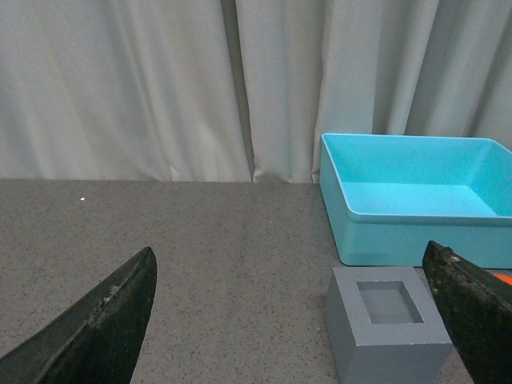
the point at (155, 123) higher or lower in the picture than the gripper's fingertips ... higher
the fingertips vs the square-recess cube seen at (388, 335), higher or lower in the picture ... higher
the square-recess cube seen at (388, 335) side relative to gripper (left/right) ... right
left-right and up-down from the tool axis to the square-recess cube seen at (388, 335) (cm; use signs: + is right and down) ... 10.7, 17.8
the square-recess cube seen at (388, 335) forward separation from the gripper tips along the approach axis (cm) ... 10.1
